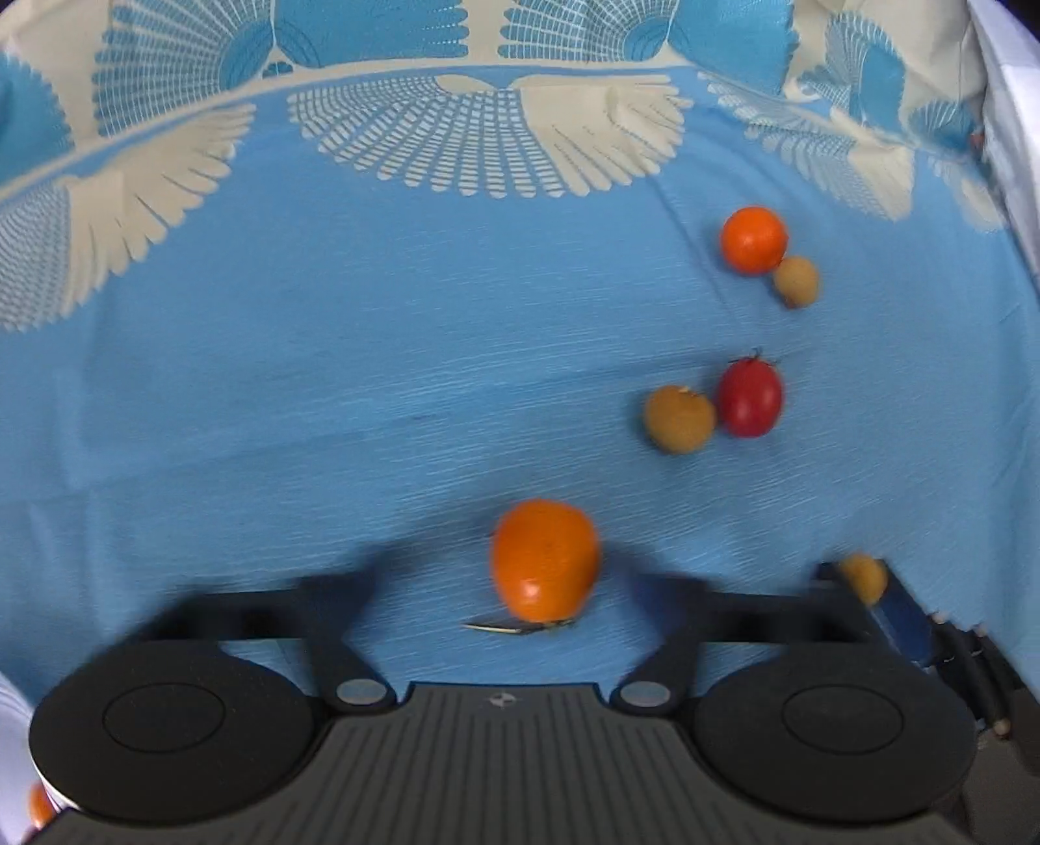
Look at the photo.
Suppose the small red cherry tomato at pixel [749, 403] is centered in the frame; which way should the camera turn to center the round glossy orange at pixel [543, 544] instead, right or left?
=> left
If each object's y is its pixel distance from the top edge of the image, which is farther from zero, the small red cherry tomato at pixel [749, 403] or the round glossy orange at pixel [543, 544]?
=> the round glossy orange
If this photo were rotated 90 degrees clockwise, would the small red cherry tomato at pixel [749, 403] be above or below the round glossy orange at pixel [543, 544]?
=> below
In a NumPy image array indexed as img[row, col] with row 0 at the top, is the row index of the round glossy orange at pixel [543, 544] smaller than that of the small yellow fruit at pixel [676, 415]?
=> no
